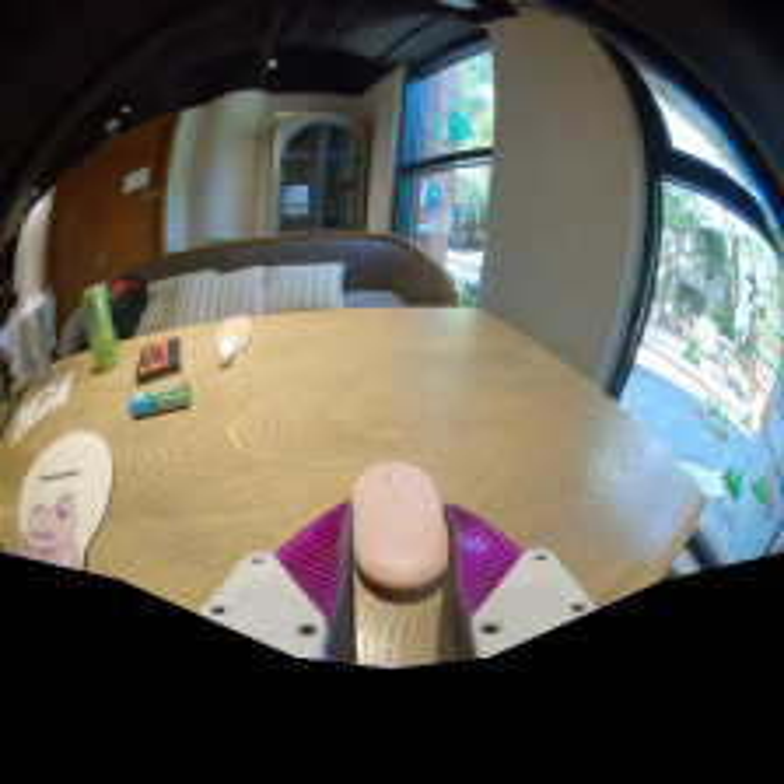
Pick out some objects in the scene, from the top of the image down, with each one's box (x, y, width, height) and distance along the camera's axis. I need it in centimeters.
arched glass cabinet: [270, 116, 94, 118], 188.8 cm
brown sofa: [60, 231, 398, 126], 137.7 cm
striped cushion: [266, 262, 80, 53], 116.5 cm
striped cushion: [214, 266, 56, 52], 108.9 cm
striped cushion: [168, 270, 52, 59], 102.4 cm
striped cushion: [133, 276, 49, 60], 109.7 cm
black red box: [136, 336, 46, 49], 35.5 cm
blue green small package: [130, 382, 62, 38], 25.8 cm

